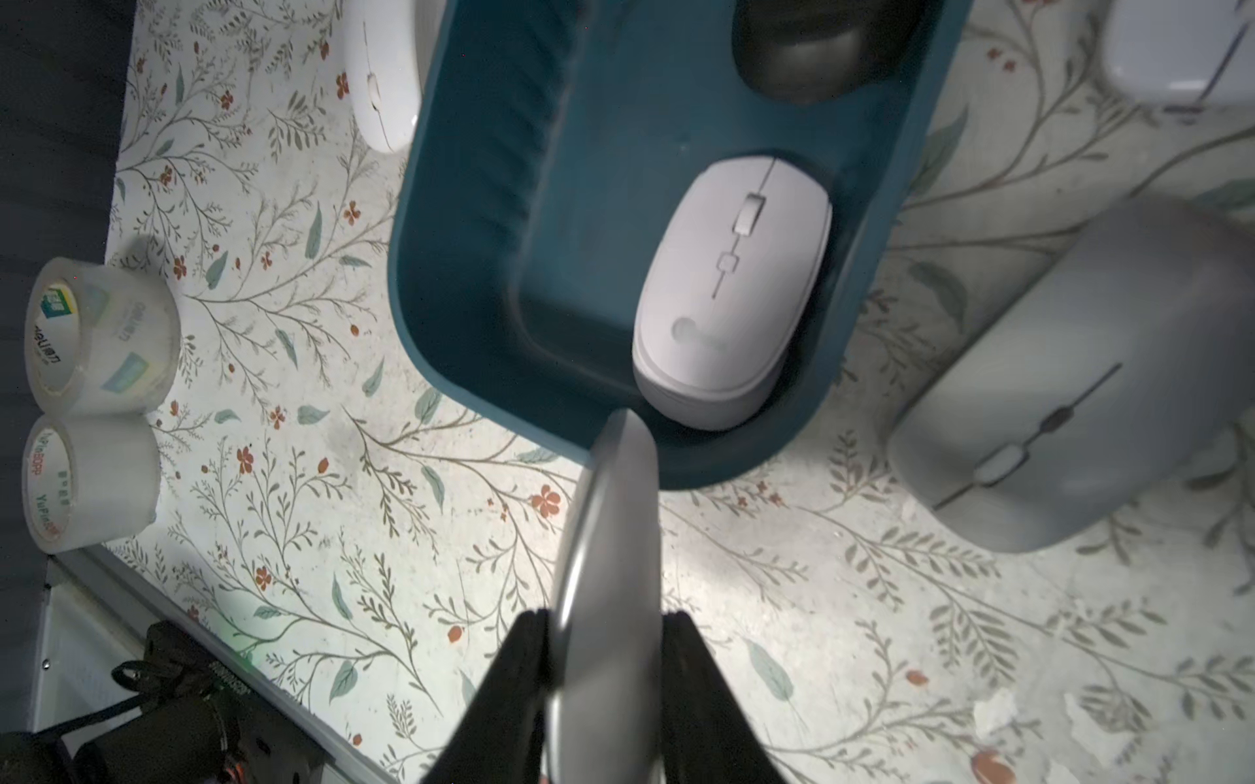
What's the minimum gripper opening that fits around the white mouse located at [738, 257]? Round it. 6 cm
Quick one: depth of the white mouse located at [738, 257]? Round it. 15 cm
